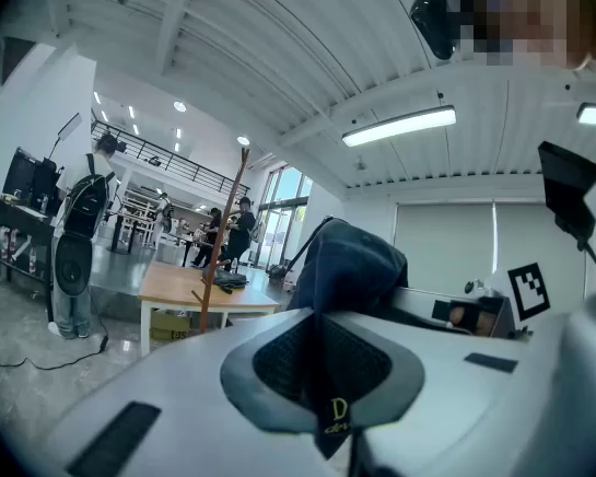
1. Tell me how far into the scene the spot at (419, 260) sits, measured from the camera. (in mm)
2452 mm
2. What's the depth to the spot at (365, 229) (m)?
3.124 m
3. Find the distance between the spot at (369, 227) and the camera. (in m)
3.085 m
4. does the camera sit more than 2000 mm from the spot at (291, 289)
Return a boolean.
true
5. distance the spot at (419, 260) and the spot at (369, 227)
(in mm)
1146 mm
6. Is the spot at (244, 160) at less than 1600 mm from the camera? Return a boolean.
true
